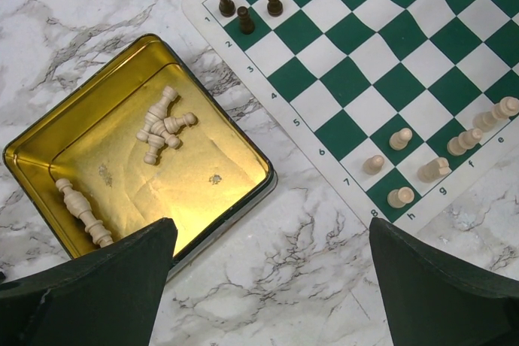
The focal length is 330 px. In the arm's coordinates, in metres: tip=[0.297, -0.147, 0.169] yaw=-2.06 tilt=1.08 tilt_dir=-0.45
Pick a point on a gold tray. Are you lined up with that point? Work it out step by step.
Gold tray: pixel (212, 177)
Spot straight below the gripper: (290, 238)
Gap right in the image: about -0.073 m
Gap up in the image: about 0.056 m
Image right, in the arm's axes = (cos(yaw), sin(yaw)) = (cos(-2.06), sin(-2.06)) = (-0.470, -0.883)
Image up, in the arm's axes = (-sin(yaw), cos(yaw)) = (0.883, -0.470)
Move = gap right * image right + gap up * image up = -0.073 * (-0.470, -0.883) + 0.056 * (0.883, -0.470) = (0.084, 0.038) m
New position = tip + move = (0.297, -0.147) + (0.084, 0.038) = (0.381, -0.109) m
Length of the move = sqrt(0.084^2 + 0.038^2) = 0.092 m
Lined up (within 0.02 m)? 0.092 >= 0.02, so no
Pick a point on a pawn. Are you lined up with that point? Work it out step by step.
Pawn: pixel (402, 136)
Spot straight below the gripper: (290, 238)
Gap right in the image: about 0.099 m
Gap up in the image: about 0.086 m
Image right, in the arm's axes = (cos(yaw), sin(yaw)) = (cos(-2.06), sin(-2.06)) = (-0.470, -0.883)
Image up, in the arm's axes = (-sin(yaw), cos(yaw)) = (0.883, -0.470)
Move = gap right * image right + gap up * image up = 0.099 * (-0.470, -0.883) + 0.086 * (0.883, -0.470) = (0.029, -0.128) m
New position = tip + move = (0.297, -0.147) + (0.029, -0.128) = (0.326, -0.275) m
Length of the move = sqrt(0.029^2 + (-0.128)^2) = 0.131 m
Lined up (within 0.02 m)? 0.131 >= 0.02, so no
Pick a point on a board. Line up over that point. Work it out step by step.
Board: pixel (360, 68)
Spot straight below the gripper: (290, 238)
Gap right in the image: about 0.070 m
Gap up in the image: about 0.163 m
Image right, in the arm's axes = (cos(yaw), sin(yaw)) = (cos(-2.06), sin(-2.06)) = (-0.470, -0.883)
Image up, in the arm's axes = (-sin(yaw), cos(yaw)) = (0.883, -0.470)
Move = gap right * image right + gap up * image up = 0.070 * (-0.470, -0.883) + 0.163 * (0.883, -0.470) = (0.111, -0.138) m
New position = tip + move = (0.297, -0.147) + (0.111, -0.138) = (0.408, -0.285) m
Length of the move = sqrt(0.111^2 + (-0.138)^2) = 0.177 m
Lined up already (within 0.02 m)? 0.177 >= 0.02, so no
